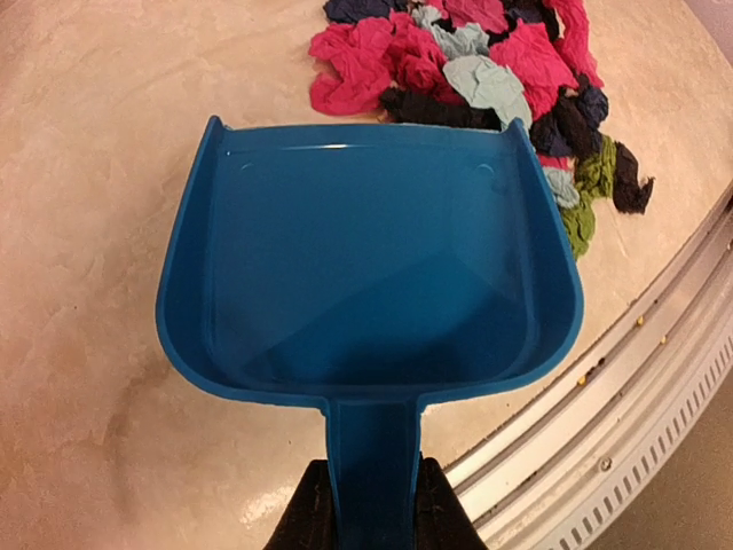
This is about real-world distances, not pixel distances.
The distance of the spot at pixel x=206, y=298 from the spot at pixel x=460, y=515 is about 9.3 cm.
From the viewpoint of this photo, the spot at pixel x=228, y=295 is 12.0 cm away.
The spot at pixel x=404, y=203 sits 13.1 cm from the camera.
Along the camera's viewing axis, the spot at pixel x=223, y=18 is 23.3 cm out.
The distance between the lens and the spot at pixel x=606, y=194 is 25.2 cm.
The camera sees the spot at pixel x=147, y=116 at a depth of 21.5 cm.
